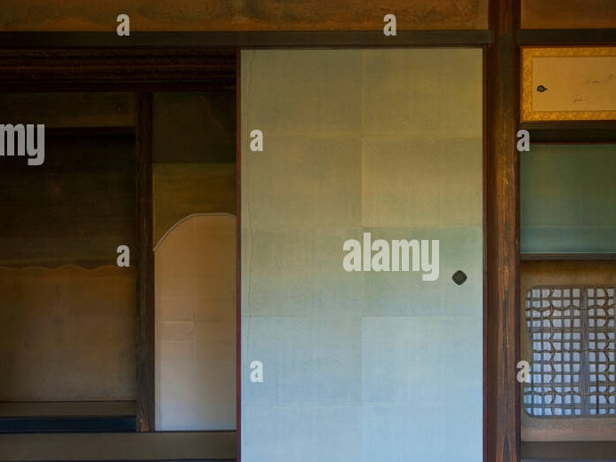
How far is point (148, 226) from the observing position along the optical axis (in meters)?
6.17

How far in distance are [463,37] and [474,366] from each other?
1.64 metres

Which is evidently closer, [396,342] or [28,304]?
[396,342]

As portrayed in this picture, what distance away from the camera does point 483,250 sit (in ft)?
13.6

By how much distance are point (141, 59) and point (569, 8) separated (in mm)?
2342

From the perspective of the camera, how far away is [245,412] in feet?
13.7

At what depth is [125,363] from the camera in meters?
6.43

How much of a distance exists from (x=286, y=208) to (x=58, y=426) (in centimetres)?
277

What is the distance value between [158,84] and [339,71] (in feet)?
6.47

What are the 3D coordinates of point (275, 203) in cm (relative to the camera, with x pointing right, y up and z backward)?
(-16, 13, -426)

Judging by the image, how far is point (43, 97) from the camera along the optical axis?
6.29 metres

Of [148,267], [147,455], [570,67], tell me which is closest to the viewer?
[570,67]

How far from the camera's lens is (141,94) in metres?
6.16

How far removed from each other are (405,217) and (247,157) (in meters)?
0.85

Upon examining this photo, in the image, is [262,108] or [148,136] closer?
[262,108]

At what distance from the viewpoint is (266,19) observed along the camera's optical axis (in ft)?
14.1

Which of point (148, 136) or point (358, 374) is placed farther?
point (148, 136)

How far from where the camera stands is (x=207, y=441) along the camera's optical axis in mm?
5636

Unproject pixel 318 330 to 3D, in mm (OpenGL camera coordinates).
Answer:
(55, -507, -4199)

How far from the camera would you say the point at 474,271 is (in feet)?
13.6

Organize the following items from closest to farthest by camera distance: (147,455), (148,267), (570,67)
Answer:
(570,67)
(147,455)
(148,267)

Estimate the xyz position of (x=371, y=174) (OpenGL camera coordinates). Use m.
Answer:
(0.32, 0.28, -4.23)

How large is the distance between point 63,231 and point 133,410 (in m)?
1.49
